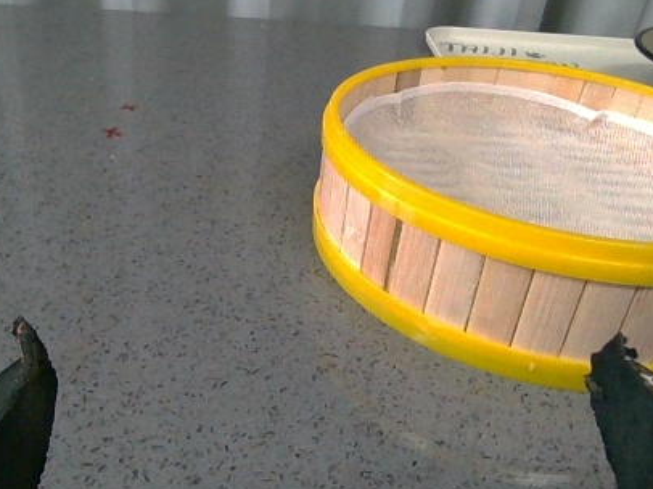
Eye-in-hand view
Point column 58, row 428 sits 21.5 cm from the camera.
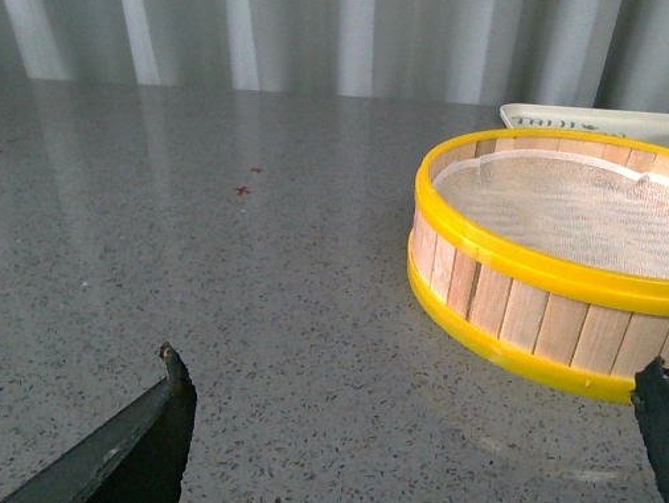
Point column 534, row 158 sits 39.7 cm from the camera.
